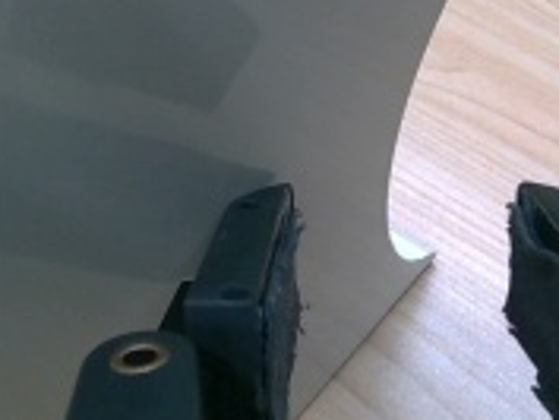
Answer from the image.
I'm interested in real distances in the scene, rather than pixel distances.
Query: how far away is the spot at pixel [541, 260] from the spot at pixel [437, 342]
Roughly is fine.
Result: Best guess: 4 in.
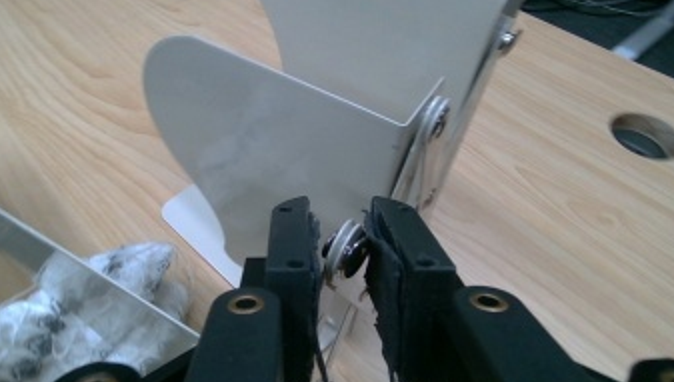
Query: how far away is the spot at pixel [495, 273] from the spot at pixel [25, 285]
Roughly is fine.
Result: Best guess: 11 in.
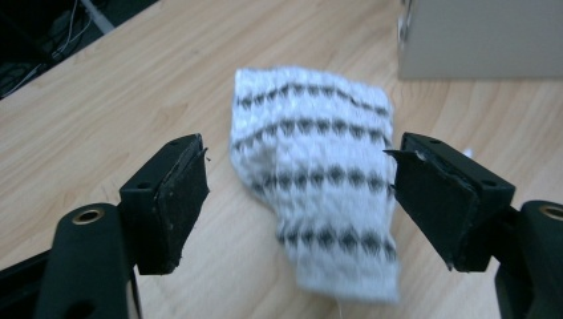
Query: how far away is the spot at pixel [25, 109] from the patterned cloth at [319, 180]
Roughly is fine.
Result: Best guess: 12 in.
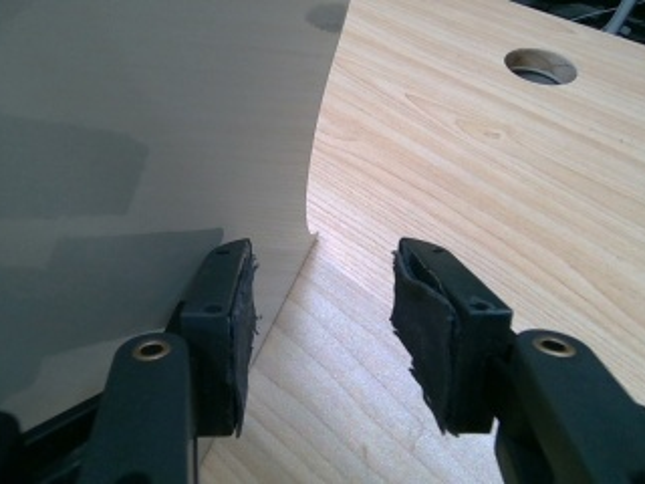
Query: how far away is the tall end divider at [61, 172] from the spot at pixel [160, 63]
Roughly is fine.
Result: Best guess: 1 in.
